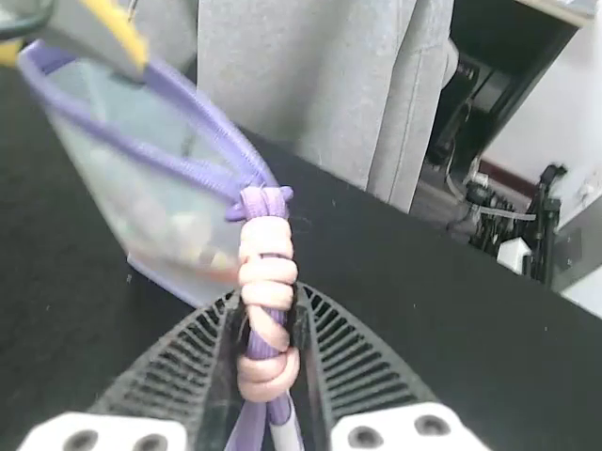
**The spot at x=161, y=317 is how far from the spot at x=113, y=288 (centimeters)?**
4.8 centimeters or so.

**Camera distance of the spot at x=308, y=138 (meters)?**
I'd estimate 0.693 meters.

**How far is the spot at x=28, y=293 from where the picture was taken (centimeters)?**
Roughly 33.1 centimeters from the viewpoint.

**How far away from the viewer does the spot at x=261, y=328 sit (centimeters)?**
The spot at x=261, y=328 sits about 12.1 centimeters away.

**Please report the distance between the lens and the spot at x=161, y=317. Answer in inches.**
About 13.2 inches.

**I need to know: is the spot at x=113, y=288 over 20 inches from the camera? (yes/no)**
no

